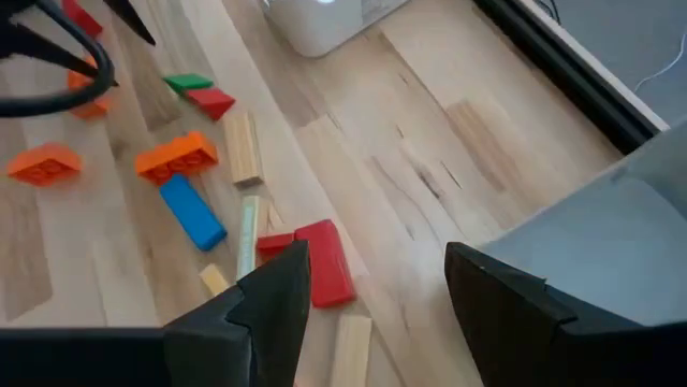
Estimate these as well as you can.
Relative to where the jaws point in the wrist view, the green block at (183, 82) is 4 cm up.
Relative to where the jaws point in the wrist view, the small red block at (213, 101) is 2 cm up.
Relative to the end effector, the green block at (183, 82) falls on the left.
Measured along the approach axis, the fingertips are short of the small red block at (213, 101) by 26 cm.
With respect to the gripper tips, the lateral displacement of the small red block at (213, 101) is 15 cm left.
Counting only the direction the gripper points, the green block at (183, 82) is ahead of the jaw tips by 28 cm.
